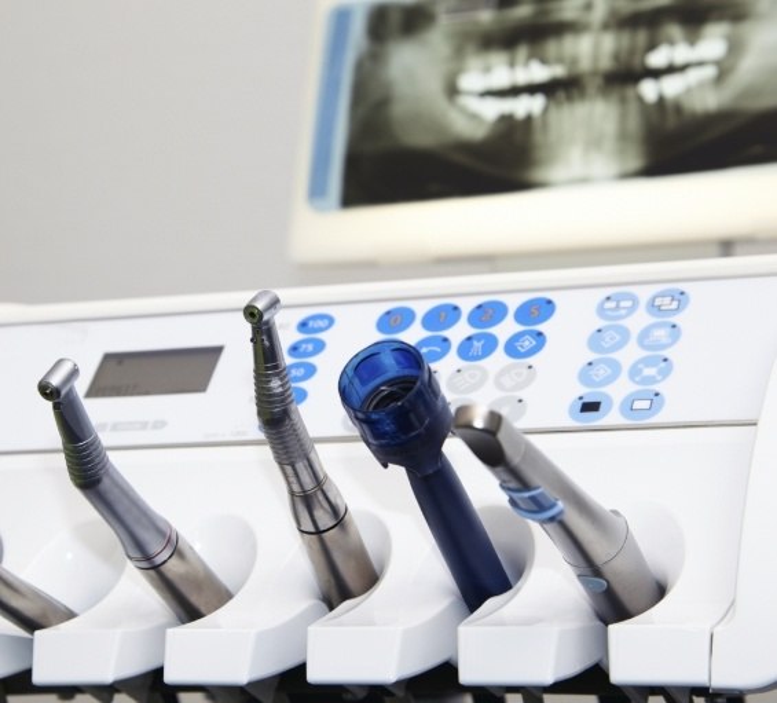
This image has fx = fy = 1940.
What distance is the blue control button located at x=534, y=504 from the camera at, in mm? 618 millimetres
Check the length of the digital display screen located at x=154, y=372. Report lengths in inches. 2.2 inches
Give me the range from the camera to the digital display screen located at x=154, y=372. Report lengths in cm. 85.7 centimetres
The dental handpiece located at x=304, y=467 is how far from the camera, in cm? 68.8 centimetres
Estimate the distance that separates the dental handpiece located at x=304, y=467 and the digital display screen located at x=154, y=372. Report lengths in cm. 18.7 centimetres
